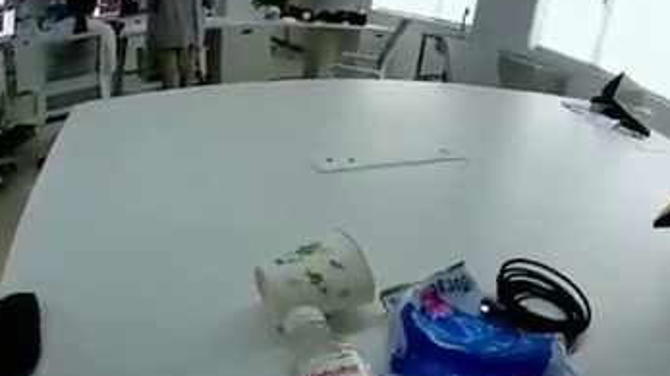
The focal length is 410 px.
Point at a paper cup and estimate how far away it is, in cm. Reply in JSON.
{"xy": [323, 274], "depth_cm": 31.5}
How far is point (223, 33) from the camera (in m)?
2.69
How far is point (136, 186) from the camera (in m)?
0.48
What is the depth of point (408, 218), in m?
0.52
